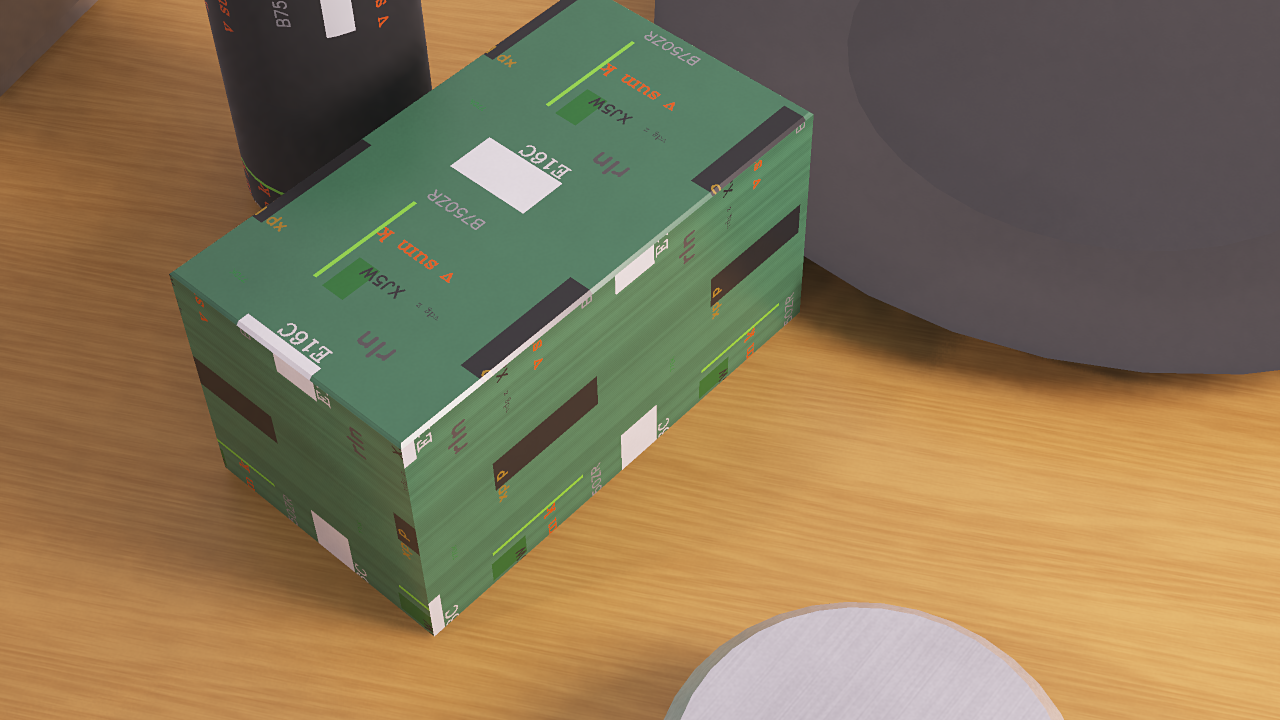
Query: Which is the more distant of the point at <325, 118> and the point at <467, 376>?
Result: The point at <325, 118>.
Query: Which is the more distant of the point at <929, 174> and the box at <500, 298>?
Result: The point at <929, 174>.
Query: Which is the more distant of the point at <261, 281> and the point at <1159, 67>?
Result: The point at <1159, 67>.
Query: What is the true 3D distance from the box at <500, 298> to the point at <929, 174>? Round it.
Result: 16 centimeters.
Query: Depth to the point at <315, 502>, please. Round it.
Result: 44 centimeters.
Query: How far is the point at <261, 281> away from the point at <628, 22>? Round it.
Result: 11 centimeters.
